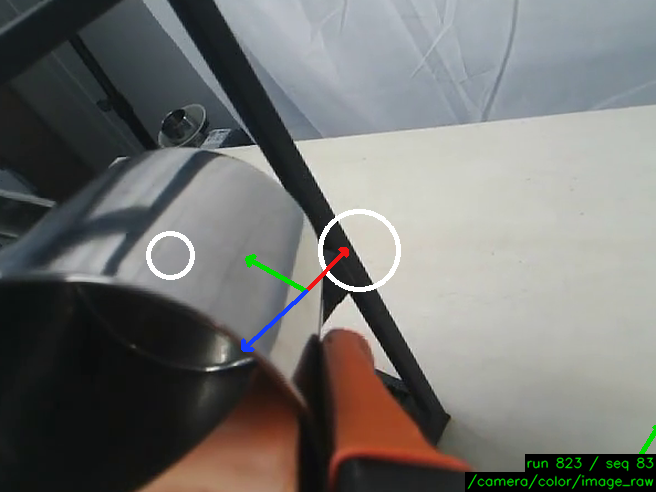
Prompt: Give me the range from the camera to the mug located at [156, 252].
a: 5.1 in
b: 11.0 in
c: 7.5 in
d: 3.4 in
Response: d

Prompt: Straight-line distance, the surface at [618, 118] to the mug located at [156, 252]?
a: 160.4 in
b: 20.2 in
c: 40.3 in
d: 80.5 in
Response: b

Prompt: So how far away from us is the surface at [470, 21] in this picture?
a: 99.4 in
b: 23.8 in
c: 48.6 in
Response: b

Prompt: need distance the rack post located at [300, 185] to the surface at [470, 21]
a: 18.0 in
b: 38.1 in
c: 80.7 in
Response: a

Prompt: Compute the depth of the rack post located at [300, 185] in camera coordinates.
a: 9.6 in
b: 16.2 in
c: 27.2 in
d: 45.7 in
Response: a

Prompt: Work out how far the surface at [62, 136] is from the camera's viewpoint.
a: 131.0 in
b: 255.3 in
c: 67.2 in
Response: c

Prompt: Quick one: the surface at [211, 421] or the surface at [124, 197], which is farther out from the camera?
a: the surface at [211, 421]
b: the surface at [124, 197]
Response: a

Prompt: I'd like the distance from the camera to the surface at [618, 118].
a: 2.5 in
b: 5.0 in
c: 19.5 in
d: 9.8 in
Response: c

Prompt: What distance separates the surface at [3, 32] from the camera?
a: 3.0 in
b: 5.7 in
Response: b

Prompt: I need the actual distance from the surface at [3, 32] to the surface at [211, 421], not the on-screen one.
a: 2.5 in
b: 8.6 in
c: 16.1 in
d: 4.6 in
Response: d

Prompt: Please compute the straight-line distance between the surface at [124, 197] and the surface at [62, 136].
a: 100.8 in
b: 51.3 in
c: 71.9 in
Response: c

